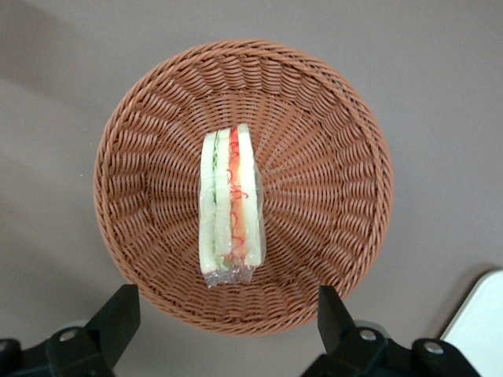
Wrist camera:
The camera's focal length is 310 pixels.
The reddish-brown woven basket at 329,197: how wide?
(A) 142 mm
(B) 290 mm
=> B
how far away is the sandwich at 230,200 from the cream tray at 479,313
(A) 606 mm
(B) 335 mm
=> B
